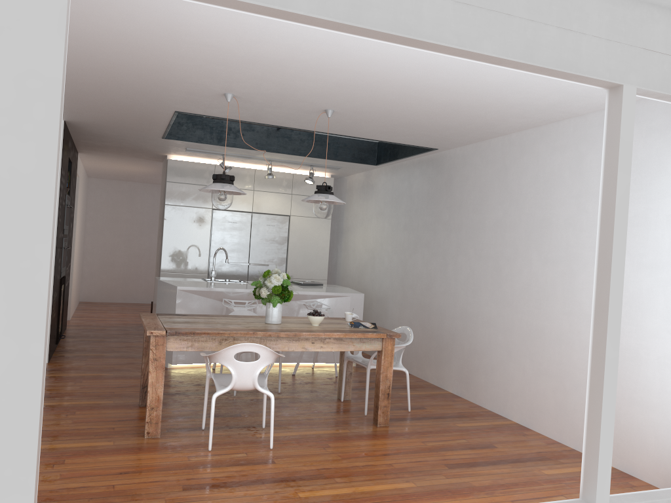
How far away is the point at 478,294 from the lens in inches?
218

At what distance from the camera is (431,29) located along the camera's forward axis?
8.48ft

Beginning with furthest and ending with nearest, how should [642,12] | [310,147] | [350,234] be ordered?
1. [350,234]
2. [310,147]
3. [642,12]

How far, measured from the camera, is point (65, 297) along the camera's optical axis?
7.63 m

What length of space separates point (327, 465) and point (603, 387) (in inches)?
67.3

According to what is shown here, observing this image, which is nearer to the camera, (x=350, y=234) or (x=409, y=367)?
(x=409, y=367)

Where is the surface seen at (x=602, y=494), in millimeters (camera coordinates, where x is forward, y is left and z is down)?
(2876, -1321, 1201)

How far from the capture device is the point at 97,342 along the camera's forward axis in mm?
7350

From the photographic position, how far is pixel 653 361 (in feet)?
12.2

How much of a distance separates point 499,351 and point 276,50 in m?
3.27

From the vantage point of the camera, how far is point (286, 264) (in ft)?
27.9

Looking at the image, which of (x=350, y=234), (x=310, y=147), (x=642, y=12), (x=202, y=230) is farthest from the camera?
(x=350, y=234)

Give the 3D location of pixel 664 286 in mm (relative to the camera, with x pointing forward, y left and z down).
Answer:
(3684, -2083, 222)

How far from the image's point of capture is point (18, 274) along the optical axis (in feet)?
6.36

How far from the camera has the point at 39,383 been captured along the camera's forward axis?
6.45ft

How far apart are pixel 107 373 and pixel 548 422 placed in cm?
407

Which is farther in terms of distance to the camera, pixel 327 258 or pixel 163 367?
pixel 327 258

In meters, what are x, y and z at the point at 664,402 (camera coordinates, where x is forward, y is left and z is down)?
(3.63, -2.06, 0.94)

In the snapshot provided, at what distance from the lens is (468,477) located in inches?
142

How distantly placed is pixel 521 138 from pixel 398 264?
247 cm

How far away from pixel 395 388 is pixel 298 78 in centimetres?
330

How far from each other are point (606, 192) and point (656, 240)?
1.12 metres

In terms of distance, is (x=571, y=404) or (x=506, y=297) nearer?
(x=571, y=404)
